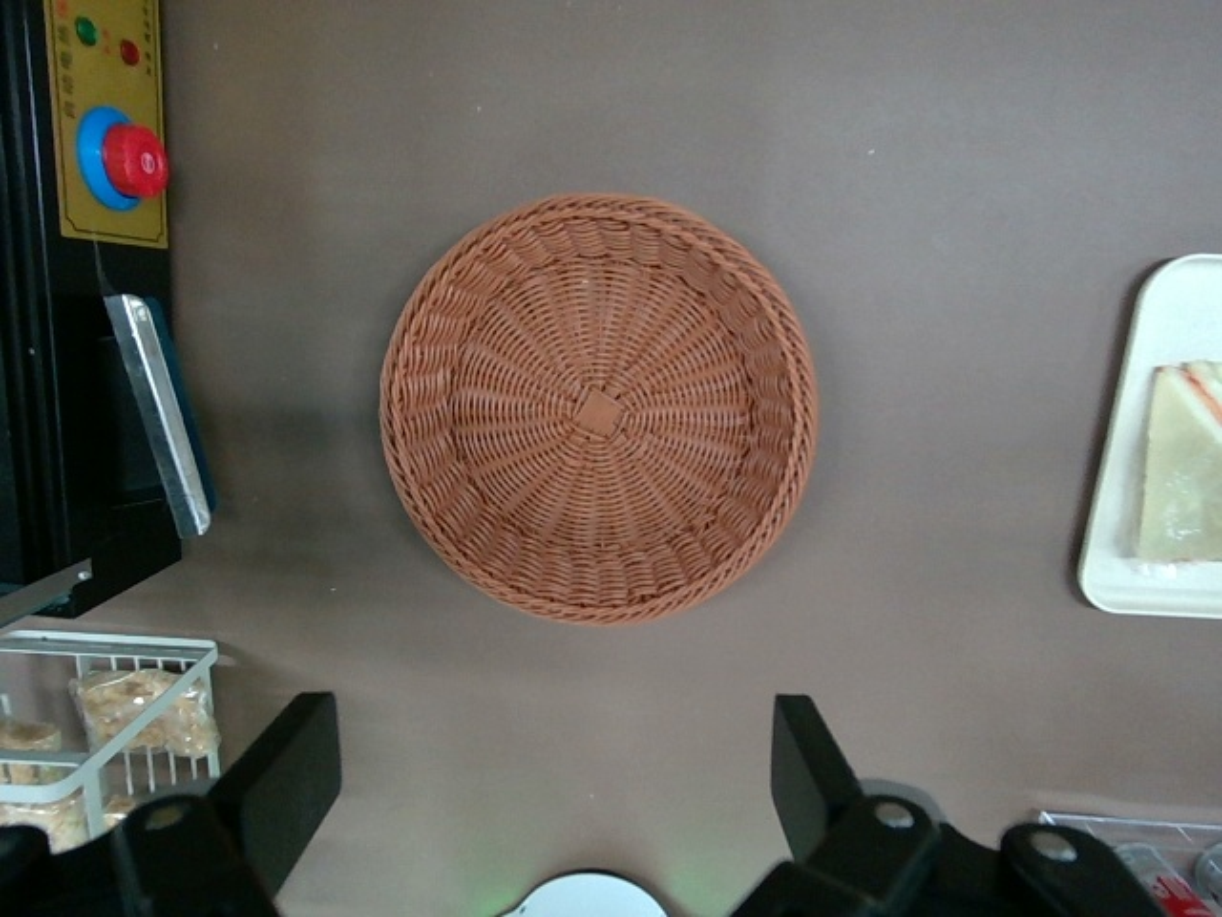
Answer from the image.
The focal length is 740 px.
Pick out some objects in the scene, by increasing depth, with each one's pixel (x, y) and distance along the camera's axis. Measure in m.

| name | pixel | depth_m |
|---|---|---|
| black toaster oven | [104, 480] | 0.464 |
| plastic-wrapped bread | [65, 824] | 0.470 |
| white rectangular plate | [1177, 319] | 0.519 |
| round wicker basket | [600, 409] | 0.539 |
| plastic-wrapped bread | [109, 702] | 0.573 |
| white wire basket | [31, 661] | 0.613 |

